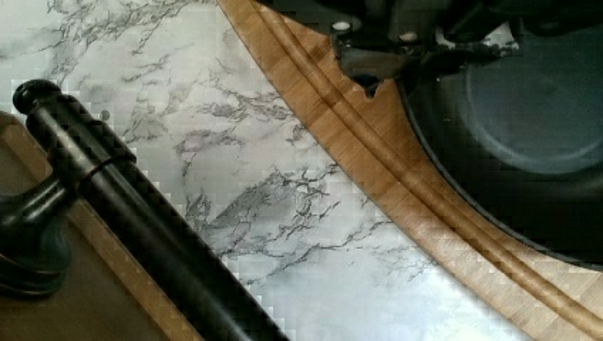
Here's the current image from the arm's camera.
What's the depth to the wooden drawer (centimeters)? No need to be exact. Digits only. 21
